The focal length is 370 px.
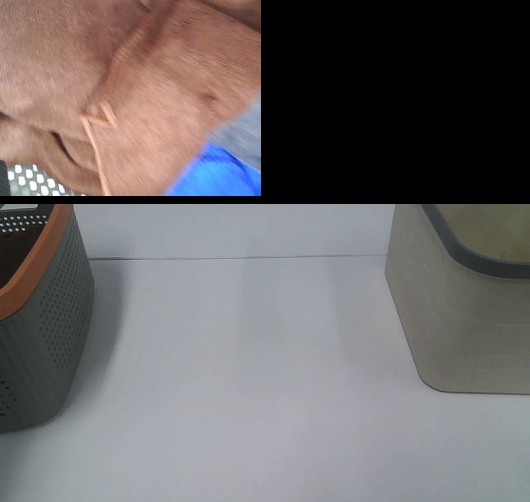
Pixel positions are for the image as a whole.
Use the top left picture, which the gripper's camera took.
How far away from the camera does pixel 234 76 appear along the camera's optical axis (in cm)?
21.9

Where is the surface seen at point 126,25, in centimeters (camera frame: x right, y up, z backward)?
(-0.3, 4.7, -23.4)

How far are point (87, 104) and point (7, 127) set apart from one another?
92 millimetres

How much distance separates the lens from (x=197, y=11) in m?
0.212

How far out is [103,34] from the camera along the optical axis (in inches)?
9.44

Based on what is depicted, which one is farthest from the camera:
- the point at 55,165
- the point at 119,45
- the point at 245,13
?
the point at 55,165

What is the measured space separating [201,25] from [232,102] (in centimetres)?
5.3

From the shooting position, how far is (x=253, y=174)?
25.1 cm

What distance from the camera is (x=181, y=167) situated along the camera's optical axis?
0.247 m

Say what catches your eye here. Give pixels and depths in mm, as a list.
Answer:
- reddish-brown plush towel [137, 64]: 210 mm

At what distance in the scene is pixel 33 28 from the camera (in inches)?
10.20

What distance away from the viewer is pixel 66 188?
303 mm

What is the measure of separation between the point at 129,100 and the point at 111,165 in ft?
0.159

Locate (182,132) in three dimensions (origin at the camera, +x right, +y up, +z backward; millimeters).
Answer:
(34, -22, -239)

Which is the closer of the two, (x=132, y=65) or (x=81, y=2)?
(x=132, y=65)

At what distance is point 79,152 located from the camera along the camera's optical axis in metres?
0.286

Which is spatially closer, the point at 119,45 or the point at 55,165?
the point at 119,45

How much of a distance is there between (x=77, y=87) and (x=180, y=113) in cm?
7.2
